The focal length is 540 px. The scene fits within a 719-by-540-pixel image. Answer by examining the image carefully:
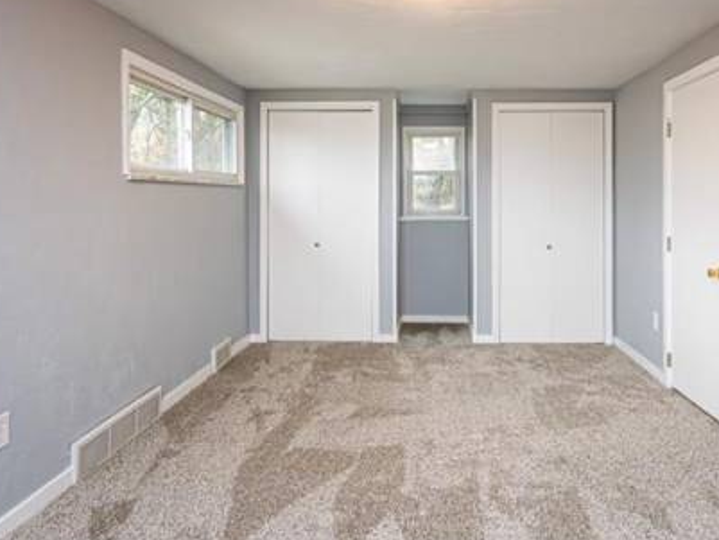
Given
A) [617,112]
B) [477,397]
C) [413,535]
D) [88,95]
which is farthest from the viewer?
[617,112]

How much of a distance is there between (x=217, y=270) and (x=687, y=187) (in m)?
3.32

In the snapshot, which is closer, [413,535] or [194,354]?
[413,535]

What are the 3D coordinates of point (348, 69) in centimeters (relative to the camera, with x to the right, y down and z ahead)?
(-5, -150, 388)

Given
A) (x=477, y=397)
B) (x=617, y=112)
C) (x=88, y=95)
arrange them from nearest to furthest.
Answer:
(x=88, y=95) < (x=477, y=397) < (x=617, y=112)

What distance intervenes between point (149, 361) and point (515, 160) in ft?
10.2

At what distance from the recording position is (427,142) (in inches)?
216

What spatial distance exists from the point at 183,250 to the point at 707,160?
3290 mm

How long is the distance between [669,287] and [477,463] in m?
1.88

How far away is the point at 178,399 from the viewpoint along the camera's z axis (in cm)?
366

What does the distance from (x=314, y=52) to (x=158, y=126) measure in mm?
1086

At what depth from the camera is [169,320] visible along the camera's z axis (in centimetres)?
354

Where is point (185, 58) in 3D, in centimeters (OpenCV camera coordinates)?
(-113, -144, 363)

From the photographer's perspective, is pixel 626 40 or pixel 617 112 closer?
pixel 626 40

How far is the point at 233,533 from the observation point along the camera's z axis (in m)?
2.25

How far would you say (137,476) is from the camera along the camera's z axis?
2.74 m

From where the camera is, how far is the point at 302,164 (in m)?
4.72

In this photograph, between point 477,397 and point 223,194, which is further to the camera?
point 223,194

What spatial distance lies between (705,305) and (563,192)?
67.3 inches

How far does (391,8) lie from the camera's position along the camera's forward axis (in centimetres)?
260

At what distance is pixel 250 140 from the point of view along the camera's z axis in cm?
474

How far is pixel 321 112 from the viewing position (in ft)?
15.2

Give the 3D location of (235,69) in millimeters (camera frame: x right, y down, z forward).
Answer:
(-875, -1495, 3949)
